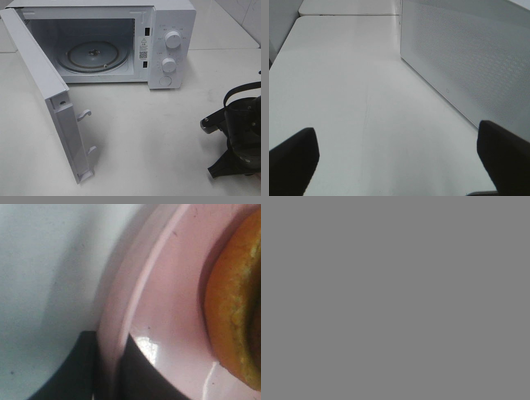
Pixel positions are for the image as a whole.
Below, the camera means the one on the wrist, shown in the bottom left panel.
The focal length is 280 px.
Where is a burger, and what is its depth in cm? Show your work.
Pixel: (238, 300)
Edges: (243, 221), (243, 382)
Span in pixels = 382 - 221 = 161 px
Real span ≈ 7.9 cm
Distance = focal length * real span / span in pixels = 280 * 7.9 / 161 = 13.7 cm
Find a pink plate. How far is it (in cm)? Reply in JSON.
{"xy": [171, 317], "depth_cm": 13.7}
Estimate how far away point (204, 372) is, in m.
0.15
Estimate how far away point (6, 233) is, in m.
0.10
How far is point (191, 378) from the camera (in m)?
0.15
